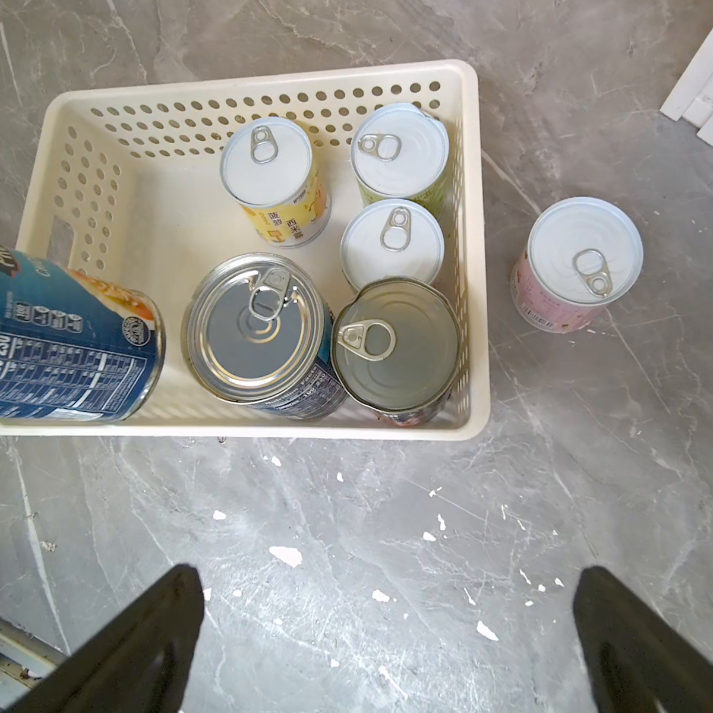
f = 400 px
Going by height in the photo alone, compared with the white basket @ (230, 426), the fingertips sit lower.
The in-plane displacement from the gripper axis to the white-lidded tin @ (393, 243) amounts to 1.0 cm right and 2.8 cm up.
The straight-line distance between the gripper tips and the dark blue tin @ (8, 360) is 19.8 cm.
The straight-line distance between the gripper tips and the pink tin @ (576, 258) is 25.2 cm.
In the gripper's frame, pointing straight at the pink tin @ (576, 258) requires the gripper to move up.
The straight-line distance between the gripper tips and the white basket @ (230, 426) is 18.9 cm.
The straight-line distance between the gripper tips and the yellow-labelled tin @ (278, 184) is 29.0 cm.
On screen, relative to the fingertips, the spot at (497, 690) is lower.
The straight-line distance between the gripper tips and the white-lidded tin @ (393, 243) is 23.5 cm.
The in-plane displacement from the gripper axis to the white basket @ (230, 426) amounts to 9.6 cm left and 6.4 cm down.
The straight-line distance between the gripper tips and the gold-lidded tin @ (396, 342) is 14.5 cm.
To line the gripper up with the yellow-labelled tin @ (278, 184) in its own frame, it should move 7.9 cm left and 6.2 cm up.
